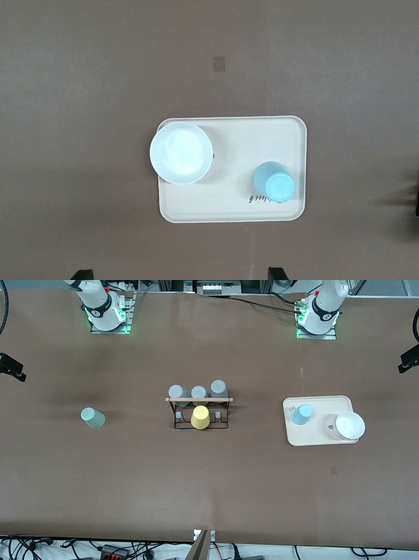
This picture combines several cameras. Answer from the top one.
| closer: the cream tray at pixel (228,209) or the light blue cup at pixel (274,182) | the light blue cup |
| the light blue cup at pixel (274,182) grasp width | 6 centimetres |
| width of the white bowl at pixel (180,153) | 12 centimetres |
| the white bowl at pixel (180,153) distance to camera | 59 centimetres |
